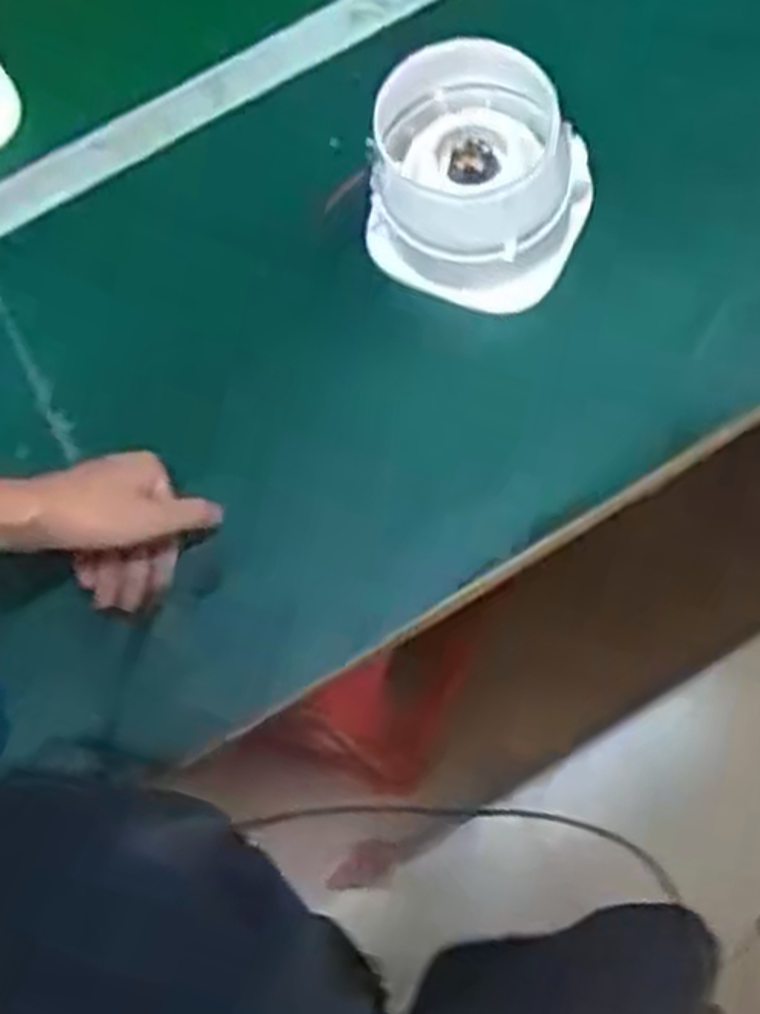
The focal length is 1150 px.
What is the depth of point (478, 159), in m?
0.702
